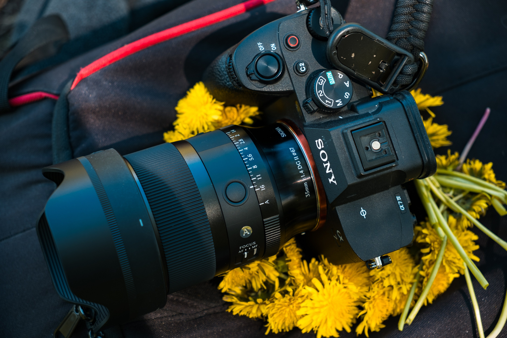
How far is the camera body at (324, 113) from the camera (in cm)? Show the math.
Edges: (269, 22), (410, 242)
True size: about 13.8 cm
Size in pixels = sqrt((410 - 269)^2 + (242 - 22)^2) = 261 px
Focal length: about 1060 px
Distance from the camera = focal length * true size / size in pixels = 1060 * 13.8 / 261 = 56.0 cm
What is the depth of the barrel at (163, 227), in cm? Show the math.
Edges: (44, 254), (314, 160)
True size: about 14.6 cm
Size in pixels = sqrt((314 - 44)^2 + (254 - 160)^2) = 286 px
Distance from the camera = focal length * true size / size in pixels = 1060 * 14.6 / 286 = 54.1 cm
